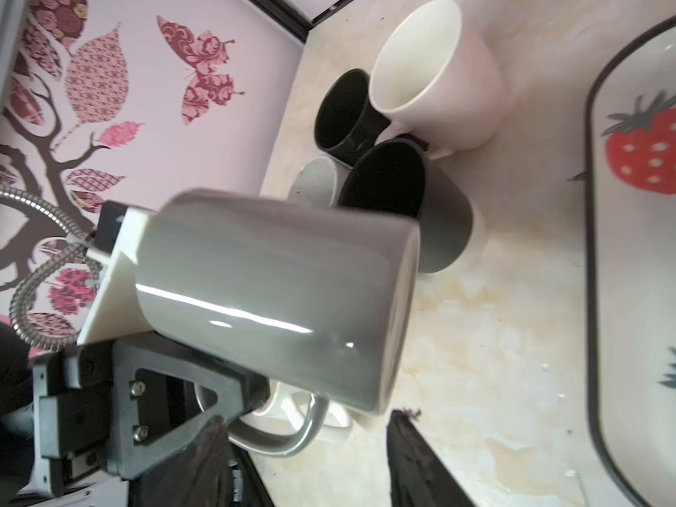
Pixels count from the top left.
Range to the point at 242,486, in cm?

43.1 centimeters

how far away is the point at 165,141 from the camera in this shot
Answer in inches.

22.9 inches

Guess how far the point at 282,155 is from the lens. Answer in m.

0.606 meters

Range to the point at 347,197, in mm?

270 millimeters

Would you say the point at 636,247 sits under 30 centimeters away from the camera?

yes

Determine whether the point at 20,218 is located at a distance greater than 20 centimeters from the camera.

yes

